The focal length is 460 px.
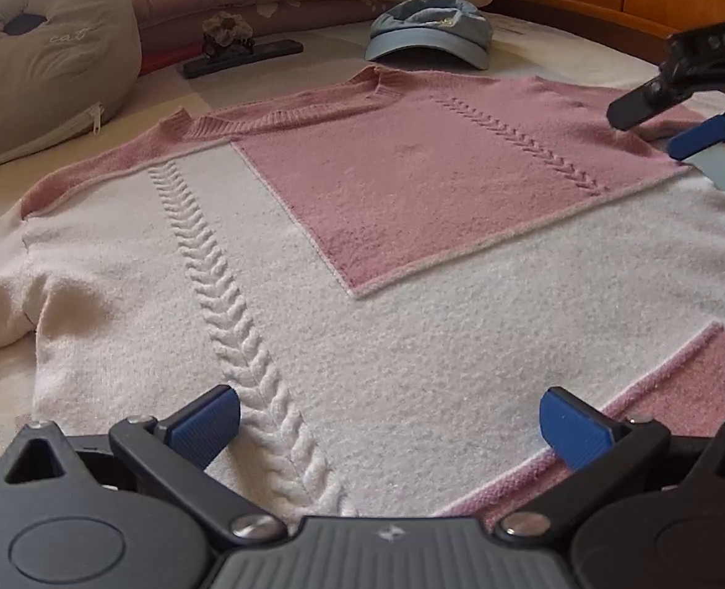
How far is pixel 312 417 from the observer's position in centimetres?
15.4

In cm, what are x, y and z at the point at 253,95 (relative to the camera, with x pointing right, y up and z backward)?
(-11.1, 19.7, -42.2)

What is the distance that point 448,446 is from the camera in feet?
0.467

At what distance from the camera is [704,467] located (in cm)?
6.4

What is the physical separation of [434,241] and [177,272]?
129 mm

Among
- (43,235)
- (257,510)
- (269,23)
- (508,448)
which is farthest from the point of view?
(269,23)

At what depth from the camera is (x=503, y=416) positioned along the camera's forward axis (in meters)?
0.150

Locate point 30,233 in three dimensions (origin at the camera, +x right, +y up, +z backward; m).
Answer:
(-0.222, 0.038, -0.246)

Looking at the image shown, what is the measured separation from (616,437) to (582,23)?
93.3 cm

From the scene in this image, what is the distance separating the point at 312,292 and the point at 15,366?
6.12 inches

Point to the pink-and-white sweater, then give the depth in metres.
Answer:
[396, 261], 0.213 metres

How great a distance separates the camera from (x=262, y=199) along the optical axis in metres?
0.264

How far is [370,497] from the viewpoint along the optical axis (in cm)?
13.0

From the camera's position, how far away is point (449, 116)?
350 millimetres

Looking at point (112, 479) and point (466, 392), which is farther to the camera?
point (466, 392)

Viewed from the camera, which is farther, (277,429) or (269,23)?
(269,23)

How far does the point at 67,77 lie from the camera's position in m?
0.370

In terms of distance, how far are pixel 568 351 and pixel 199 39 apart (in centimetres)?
70.4
